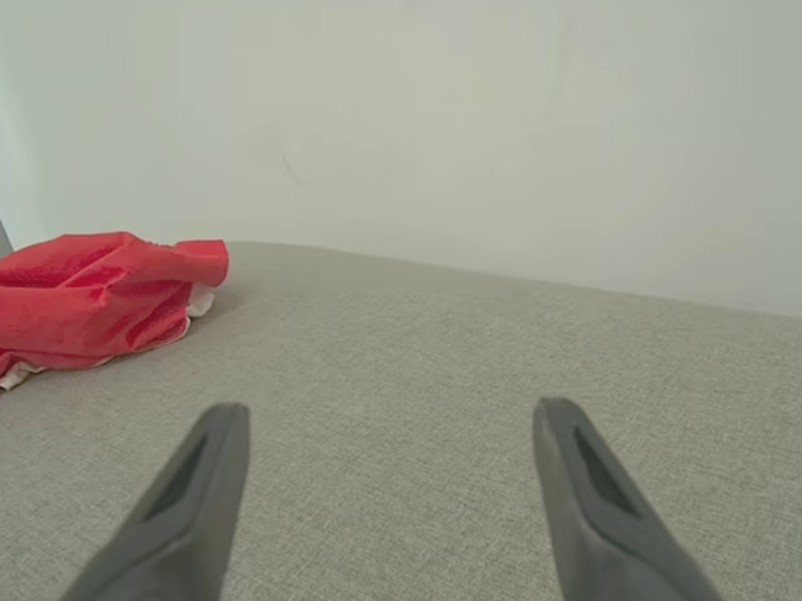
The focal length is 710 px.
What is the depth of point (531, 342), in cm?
36.4
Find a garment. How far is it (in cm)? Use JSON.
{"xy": [45, 314], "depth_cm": 37.8}
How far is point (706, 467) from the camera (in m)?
0.260
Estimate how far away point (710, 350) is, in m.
0.336
